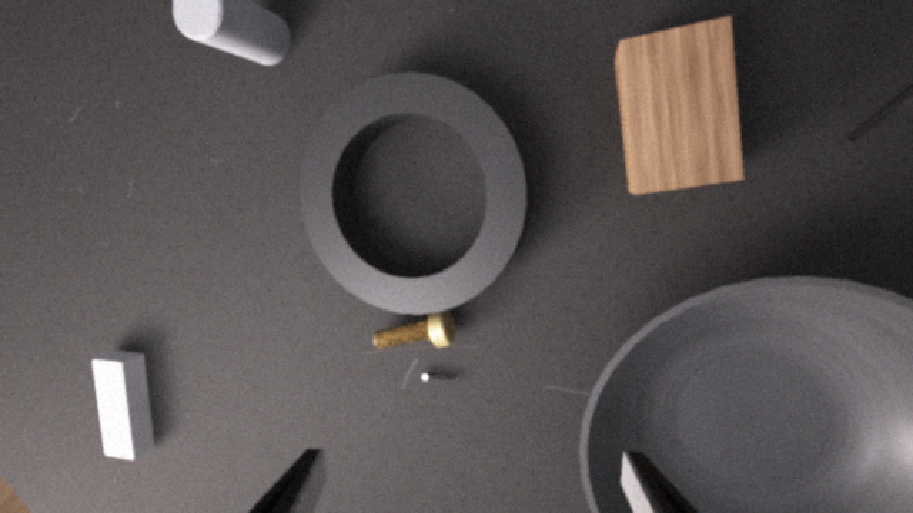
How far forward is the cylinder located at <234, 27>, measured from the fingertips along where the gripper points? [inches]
5.2in
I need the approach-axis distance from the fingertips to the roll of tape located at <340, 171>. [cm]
14.2cm
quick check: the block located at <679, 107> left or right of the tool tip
right
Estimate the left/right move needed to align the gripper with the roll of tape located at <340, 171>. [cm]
6.4cm left
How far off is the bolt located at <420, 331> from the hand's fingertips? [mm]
136mm
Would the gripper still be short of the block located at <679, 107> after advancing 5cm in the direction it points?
yes
